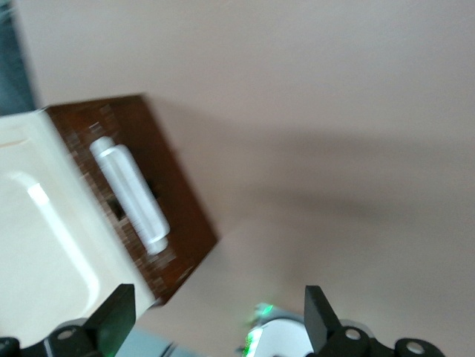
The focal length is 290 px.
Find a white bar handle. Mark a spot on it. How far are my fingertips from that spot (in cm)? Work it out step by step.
Where the fingertips would meet: at (218, 274), depth ≈ 16.3 cm
White bar handle: at (130, 196), depth ≈ 46.7 cm
Forward = object depth - fingertip depth = 46.7 - 16.3 = 30.4 cm
Right of the fingertips ≈ -16.6 cm
Down from the fingertips ≈ -2.9 cm
Distance = sqrt(forward^2 + right^2 + down^2) = sqrt(30.4^2 + (-16.6)^2 + (-2.9)^2) = 34.8 cm
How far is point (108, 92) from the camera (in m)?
0.610
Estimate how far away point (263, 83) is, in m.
0.478
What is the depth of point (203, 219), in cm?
61.3
